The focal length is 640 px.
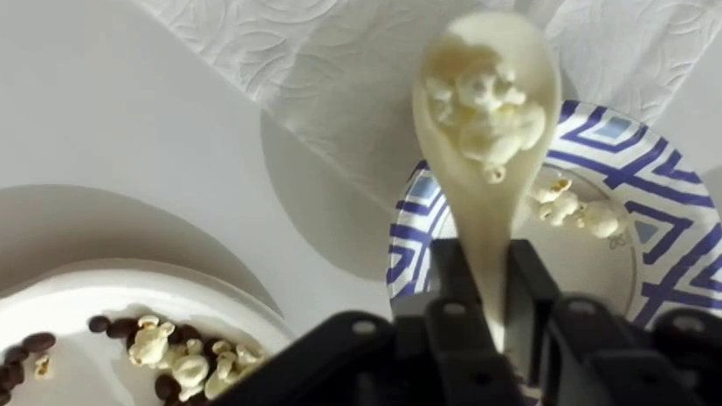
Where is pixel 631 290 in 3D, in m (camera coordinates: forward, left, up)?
(0.301, -0.128, -0.041)

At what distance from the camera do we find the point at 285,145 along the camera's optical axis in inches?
12.04

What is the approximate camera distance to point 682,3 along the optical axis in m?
0.321

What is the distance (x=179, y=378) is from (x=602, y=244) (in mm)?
205

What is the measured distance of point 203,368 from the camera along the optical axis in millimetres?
287

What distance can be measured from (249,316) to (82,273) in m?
0.078

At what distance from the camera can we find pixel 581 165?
0.973 ft

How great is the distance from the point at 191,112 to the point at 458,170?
185mm

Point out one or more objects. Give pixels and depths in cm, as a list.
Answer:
- white spoon (475,210): 15.7 cm
- bowl (678,217): 28.2 cm

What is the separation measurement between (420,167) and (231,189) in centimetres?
9.2

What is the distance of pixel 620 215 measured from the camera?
29.9cm

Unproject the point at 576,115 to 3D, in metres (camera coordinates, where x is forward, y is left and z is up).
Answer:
(0.274, -0.092, 0.037)

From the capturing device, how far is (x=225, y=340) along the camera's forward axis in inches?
11.49

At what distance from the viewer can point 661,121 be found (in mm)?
316

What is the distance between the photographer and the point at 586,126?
276 millimetres

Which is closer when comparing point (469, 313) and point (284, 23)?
point (469, 313)

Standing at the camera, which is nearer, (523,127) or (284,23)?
(523,127)

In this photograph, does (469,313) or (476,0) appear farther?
(476,0)
